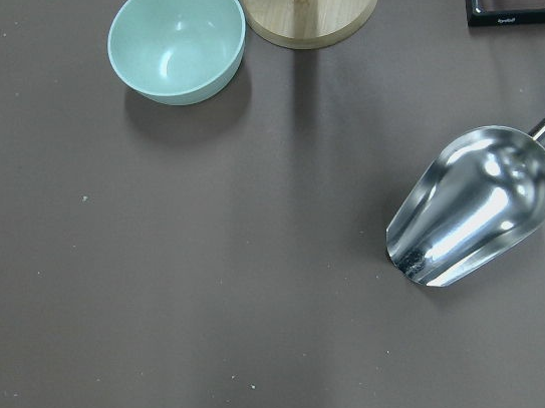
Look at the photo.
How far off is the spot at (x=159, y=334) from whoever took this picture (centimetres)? 41.8
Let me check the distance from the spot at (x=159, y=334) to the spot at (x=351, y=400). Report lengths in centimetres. 17.8
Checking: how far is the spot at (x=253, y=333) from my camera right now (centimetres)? 40.8
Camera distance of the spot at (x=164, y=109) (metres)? 0.485
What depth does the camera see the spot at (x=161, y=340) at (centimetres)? 41.6
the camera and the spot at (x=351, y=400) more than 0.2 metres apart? yes
